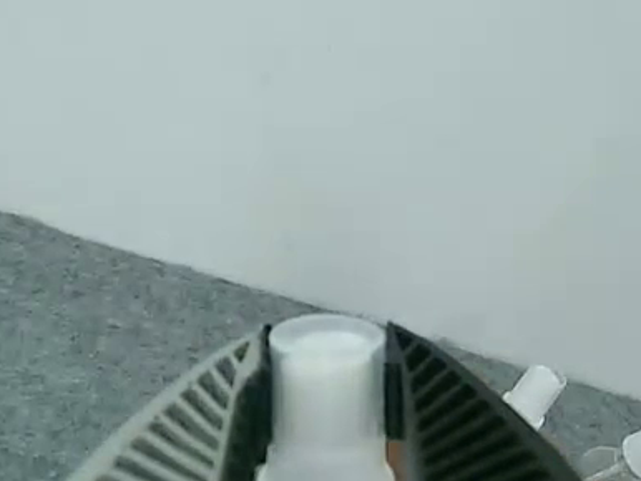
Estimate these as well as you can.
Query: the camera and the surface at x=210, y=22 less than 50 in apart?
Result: Yes
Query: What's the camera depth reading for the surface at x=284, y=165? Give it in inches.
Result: 21.8
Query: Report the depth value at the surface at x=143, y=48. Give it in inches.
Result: 19.8
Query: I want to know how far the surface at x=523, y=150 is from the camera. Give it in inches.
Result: 20.6
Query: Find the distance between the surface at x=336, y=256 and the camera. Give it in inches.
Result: 23.7
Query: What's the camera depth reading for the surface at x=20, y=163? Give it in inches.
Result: 22.1
